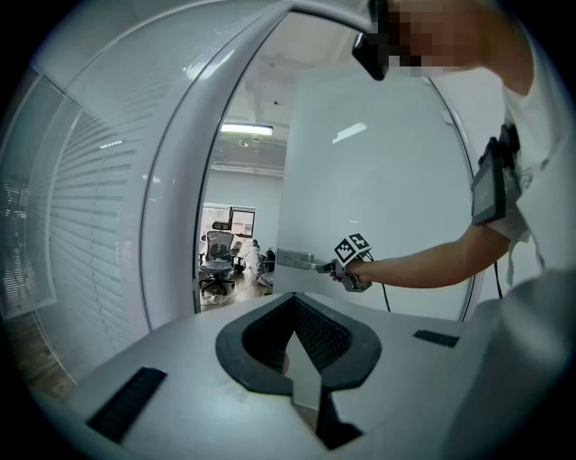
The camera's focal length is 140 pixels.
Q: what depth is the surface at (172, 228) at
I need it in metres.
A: 0.123 metres
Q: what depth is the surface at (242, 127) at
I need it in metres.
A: 1.608 metres
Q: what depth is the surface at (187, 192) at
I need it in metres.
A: 0.137 metres
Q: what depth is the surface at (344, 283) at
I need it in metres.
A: 0.385 metres
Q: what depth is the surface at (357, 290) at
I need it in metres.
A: 0.362 metres
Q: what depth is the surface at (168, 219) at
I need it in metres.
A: 0.120 metres
